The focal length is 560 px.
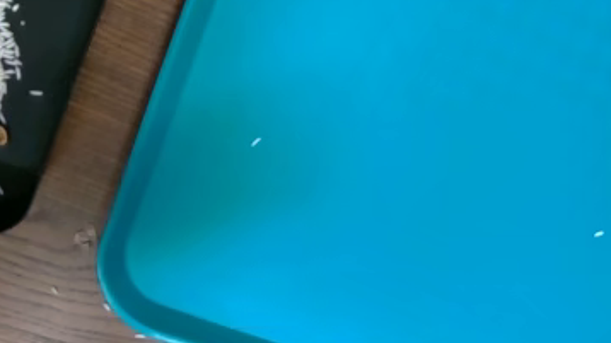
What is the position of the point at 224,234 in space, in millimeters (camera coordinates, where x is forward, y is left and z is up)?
(322, 48, -37)

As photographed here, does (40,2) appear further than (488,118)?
No

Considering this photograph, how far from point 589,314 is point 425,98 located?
186mm

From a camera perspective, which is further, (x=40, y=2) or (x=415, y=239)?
(x=415, y=239)

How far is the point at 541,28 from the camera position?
330 mm

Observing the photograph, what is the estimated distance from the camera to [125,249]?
1.023 feet

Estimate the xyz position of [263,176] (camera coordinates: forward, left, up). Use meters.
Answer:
(0.318, 0.025, -0.003)

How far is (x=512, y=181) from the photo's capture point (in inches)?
13.70

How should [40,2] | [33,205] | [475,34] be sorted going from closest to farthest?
[40,2]
[33,205]
[475,34]

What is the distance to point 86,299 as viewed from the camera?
1.041 feet

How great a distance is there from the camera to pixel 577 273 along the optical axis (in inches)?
14.61

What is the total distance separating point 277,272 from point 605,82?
0.218 meters

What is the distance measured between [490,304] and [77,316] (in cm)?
25.9

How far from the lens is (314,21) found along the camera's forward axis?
1.000 ft

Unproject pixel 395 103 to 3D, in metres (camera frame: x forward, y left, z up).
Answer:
(0.323, -0.049, 0.038)

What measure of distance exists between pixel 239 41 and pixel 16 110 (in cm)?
12.6

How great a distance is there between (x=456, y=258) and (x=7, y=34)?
0.942 feet

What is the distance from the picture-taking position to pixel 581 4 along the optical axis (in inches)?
13.02

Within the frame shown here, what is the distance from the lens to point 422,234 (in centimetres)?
34.5

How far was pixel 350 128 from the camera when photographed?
1.055 feet

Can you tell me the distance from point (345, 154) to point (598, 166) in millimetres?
155

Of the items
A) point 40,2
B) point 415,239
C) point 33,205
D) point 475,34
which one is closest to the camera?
point 40,2

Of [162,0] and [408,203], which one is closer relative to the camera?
[162,0]
